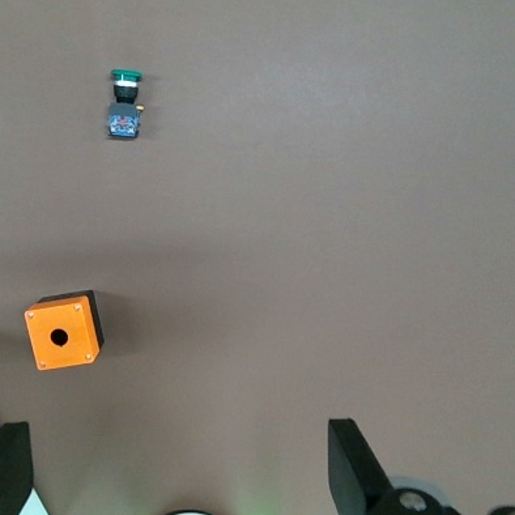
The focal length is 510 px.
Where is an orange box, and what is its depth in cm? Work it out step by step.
Location: (63, 322)
Edges: (58, 296), (70, 364)
Span in the image = sqrt((70 - 58)**2 + (364 - 296)**2) = 69 px
Actual span ~ 8.6 cm
Distance from the camera = focal length * actual span / span in the image = 510 * 8.6 / 69 = 63.6 cm
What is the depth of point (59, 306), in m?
0.61
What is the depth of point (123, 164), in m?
0.64
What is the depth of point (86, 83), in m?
0.62
